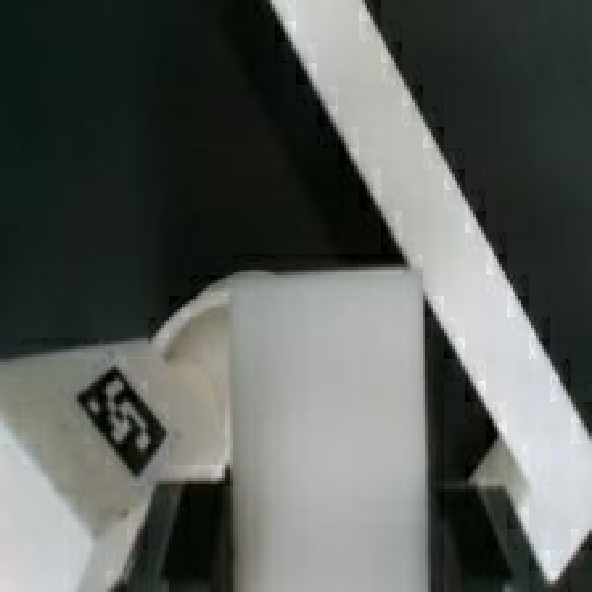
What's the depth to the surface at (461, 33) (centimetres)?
Close to 15.5 centimetres.
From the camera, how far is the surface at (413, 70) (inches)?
6.2 inches.
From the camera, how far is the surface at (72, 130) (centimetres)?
Roughly 17.3 centimetres.
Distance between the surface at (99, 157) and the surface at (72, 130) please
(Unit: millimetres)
Best guess: 12 millimetres.
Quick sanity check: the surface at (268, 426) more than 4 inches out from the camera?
no
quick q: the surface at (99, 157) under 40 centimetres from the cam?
yes
